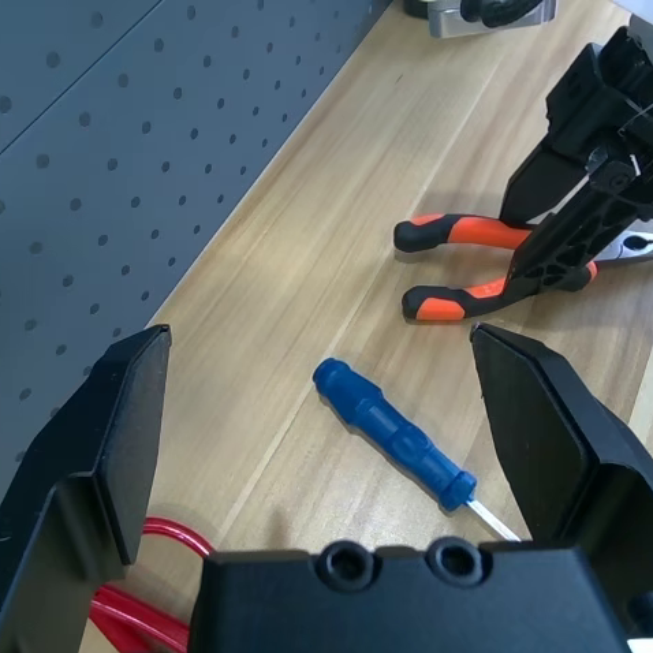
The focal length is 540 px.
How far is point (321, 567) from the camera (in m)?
0.061
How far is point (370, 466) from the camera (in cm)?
25.6
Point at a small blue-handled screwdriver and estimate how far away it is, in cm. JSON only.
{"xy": [357, 399], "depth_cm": 25.4}
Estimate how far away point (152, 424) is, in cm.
11.1
